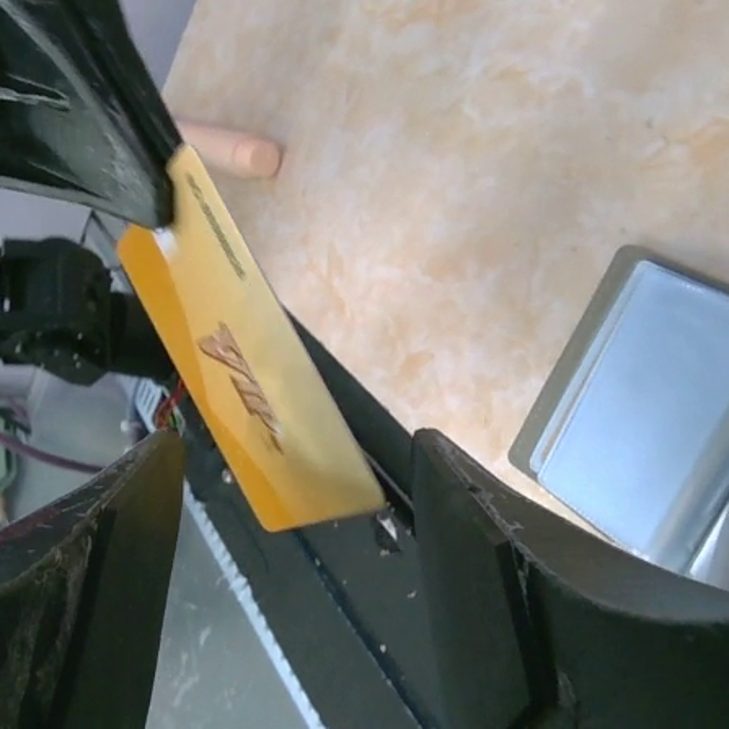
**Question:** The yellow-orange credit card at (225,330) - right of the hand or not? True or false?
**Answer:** false

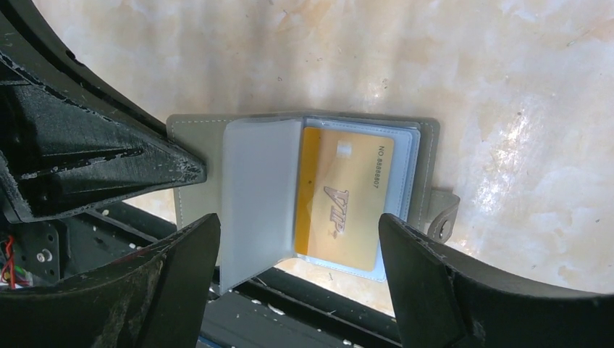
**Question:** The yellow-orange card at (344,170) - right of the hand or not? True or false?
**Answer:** true

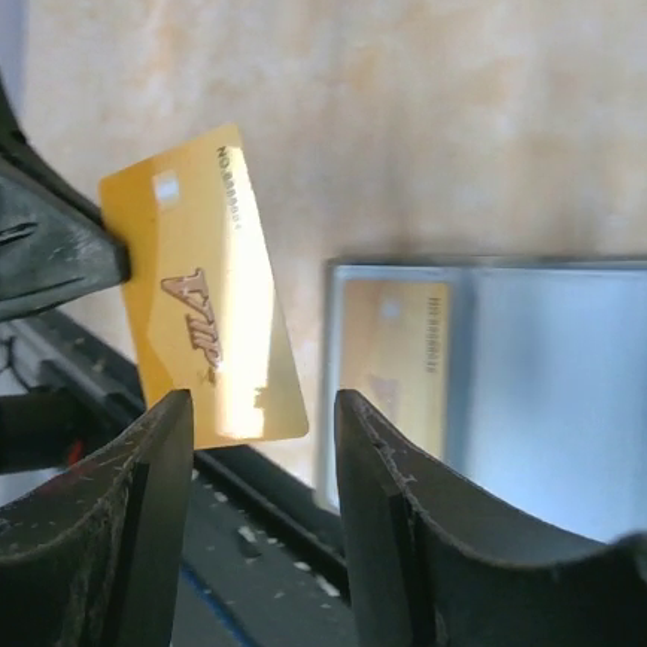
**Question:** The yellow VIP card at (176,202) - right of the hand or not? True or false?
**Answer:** false

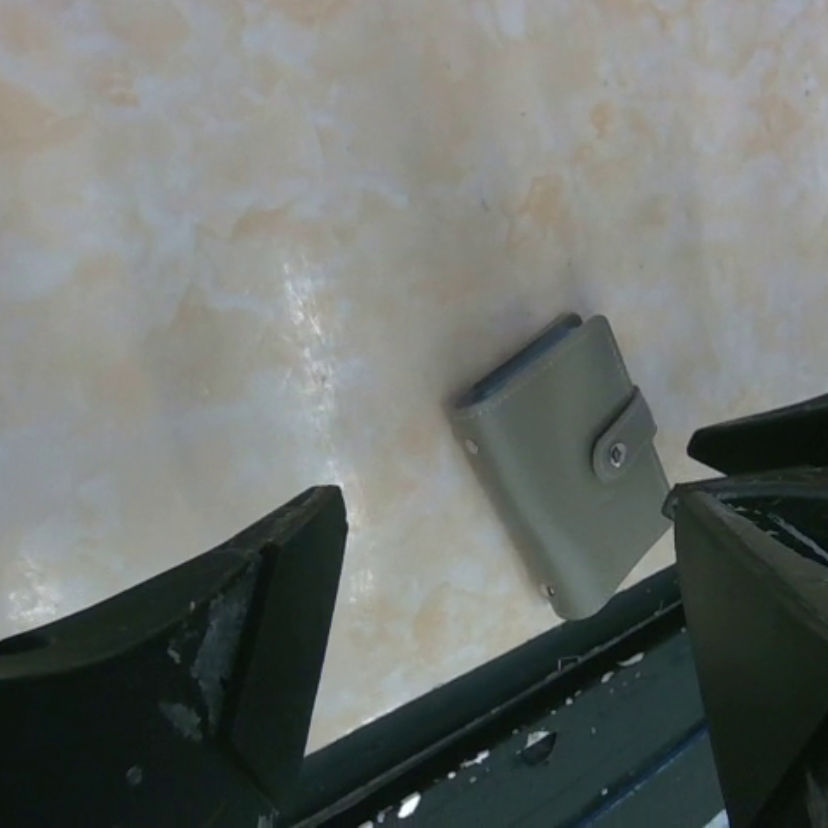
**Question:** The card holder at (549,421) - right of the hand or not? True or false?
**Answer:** true

